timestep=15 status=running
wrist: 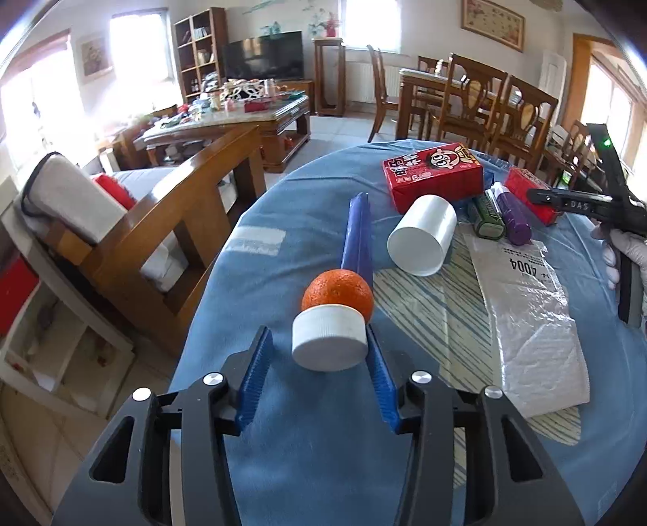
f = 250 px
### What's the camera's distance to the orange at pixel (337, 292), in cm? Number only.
12.2

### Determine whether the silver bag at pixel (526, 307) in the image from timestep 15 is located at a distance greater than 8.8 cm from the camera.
yes

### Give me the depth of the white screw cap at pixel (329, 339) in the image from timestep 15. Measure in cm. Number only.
10.0

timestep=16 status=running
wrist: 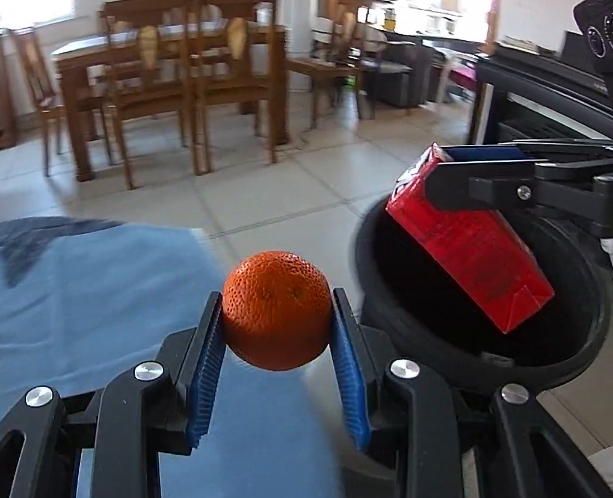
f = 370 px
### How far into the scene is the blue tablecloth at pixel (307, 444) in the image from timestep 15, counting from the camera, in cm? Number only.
10.2

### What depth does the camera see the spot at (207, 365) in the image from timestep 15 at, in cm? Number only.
12.8

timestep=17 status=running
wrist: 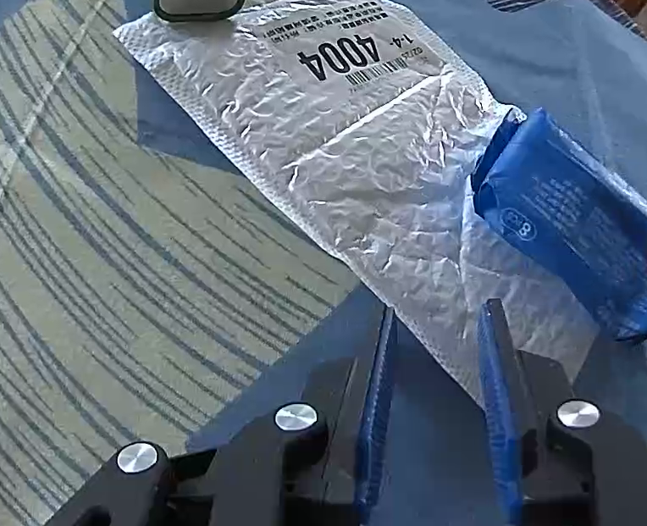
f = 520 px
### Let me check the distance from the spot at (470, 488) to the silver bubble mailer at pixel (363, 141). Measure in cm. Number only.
10.3

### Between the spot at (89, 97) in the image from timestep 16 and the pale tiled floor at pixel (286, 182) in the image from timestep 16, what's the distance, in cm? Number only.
132.1

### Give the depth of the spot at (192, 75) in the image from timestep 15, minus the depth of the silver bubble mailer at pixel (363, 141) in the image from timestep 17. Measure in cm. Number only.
266.4

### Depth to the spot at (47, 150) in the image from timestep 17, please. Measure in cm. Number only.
12.4

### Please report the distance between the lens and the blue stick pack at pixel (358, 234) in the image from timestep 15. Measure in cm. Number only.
18.4

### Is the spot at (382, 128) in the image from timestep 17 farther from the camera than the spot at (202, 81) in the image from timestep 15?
no

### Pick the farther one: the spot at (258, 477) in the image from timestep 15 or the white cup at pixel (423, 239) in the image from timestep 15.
white cup at pixel (423, 239) in the image from timestep 15

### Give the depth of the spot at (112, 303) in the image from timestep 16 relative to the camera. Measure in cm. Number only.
27.3

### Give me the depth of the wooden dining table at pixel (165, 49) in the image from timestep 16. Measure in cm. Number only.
163.6

